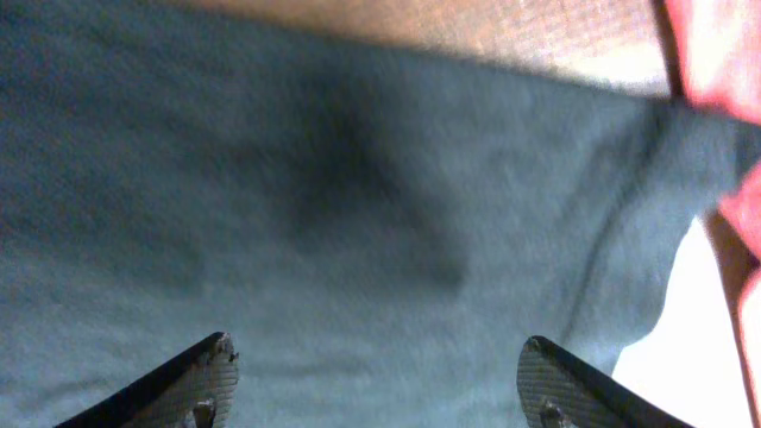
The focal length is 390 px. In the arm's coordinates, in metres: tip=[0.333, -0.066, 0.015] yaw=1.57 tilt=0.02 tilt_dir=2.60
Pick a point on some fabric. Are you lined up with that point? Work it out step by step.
Fabric: at (382, 208)
Going straight down, the gripper lands at: (376, 295)
Gap right in the picture ≈ 0.002 m
Gap up in the picture ≈ 0.029 m
Picture right, in the arm's axes = (cos(yaw), sin(yaw)) = (cos(1.57), sin(1.57)) = (0.001, 1.000)
Picture up, in the arm's axes = (-sin(yaw), cos(yaw)) = (-1.000, 0.001)
Move = gap right × picture right + gap up × picture up = 0.002 × (0.001, 1.000) + 0.029 × (-1.000, 0.001) = (-0.029, 0.002) m
New position = tip + move = (0.333, -0.066) + (-0.029, 0.002) = (0.304, -0.064) m
Length of the move = √((-0.029)² + 0.002²) = 0.029 m
Lined up (within 0.02 m)? 0.029 ≥ 0.02, so no
